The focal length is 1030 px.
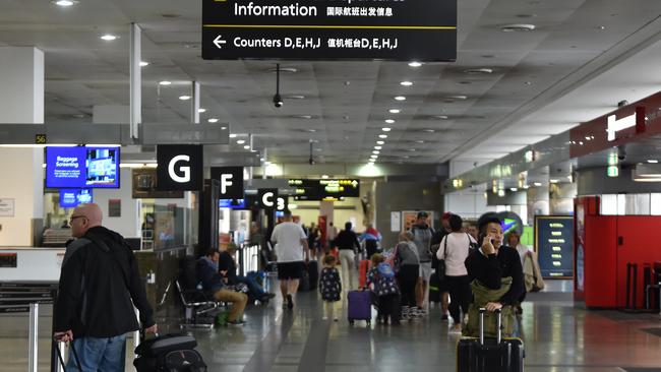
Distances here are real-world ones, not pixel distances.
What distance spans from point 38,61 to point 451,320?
7432 mm

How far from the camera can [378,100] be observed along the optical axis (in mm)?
21141

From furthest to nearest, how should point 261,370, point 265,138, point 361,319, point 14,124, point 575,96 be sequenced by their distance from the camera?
point 265,138, point 575,96, point 361,319, point 14,124, point 261,370

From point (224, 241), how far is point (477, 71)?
381 inches

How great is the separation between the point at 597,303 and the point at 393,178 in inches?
1019

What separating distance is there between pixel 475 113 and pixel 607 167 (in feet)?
14.3

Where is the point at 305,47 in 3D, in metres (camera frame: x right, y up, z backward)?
(-0.21, 1.14, -8.48)

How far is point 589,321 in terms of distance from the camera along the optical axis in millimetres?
16562

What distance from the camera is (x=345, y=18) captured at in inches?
334

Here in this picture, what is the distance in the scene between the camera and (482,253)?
27.9 feet

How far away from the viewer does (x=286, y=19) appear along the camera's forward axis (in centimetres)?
852

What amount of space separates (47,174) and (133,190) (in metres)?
4.14

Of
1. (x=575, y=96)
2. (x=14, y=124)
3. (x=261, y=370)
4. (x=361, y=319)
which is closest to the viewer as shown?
(x=261, y=370)

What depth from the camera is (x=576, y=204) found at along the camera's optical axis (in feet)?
65.5

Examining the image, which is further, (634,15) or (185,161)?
(185,161)

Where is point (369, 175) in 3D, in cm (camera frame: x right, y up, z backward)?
(165, 45, -4325)

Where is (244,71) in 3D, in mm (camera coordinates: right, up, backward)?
(-1444, 1923, -17297)

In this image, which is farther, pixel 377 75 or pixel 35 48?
pixel 377 75

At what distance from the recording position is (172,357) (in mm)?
6715

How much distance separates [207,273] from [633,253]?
26.2 ft

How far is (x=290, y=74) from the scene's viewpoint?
695 inches

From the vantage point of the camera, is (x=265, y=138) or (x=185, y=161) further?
(x=265, y=138)

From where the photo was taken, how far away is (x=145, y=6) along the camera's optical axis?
40.0ft
